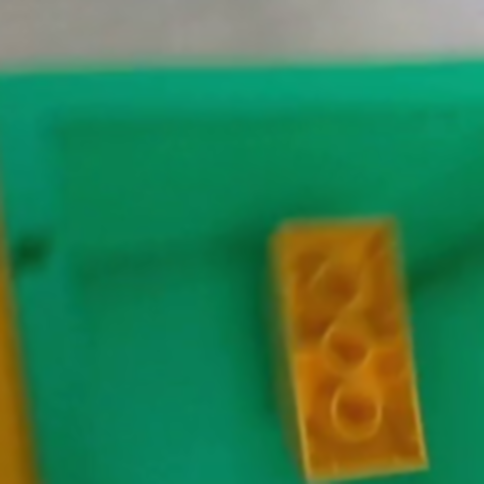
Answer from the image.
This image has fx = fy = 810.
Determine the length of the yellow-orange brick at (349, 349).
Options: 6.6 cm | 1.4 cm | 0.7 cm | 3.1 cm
6.6 cm
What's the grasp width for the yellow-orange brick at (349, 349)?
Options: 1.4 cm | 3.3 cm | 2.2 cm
3.3 cm
